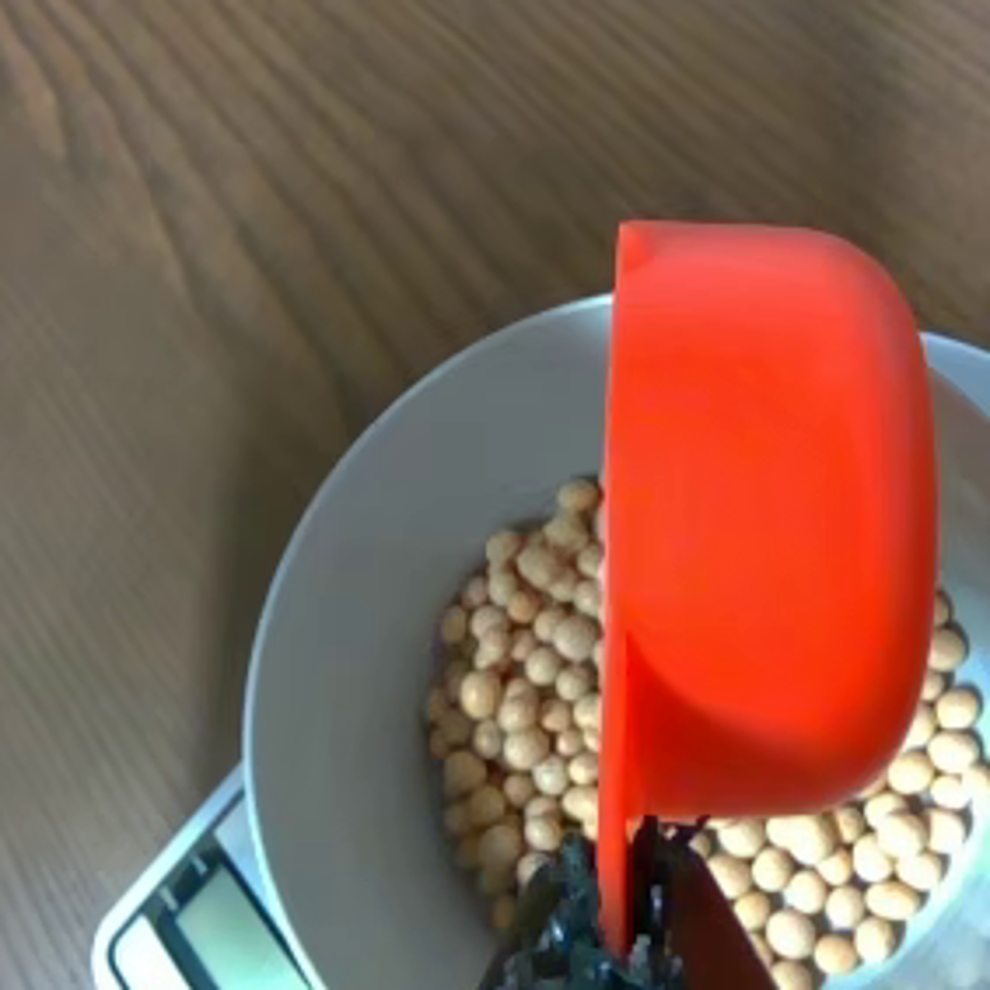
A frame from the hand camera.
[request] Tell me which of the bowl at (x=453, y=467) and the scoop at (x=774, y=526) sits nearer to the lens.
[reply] The scoop.
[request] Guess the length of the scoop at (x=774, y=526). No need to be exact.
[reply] Approx. 5 cm.
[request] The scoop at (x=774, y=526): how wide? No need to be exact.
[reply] Approx. 3 cm.
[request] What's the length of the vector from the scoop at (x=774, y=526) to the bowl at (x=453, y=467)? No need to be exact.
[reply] Approx. 10 cm.
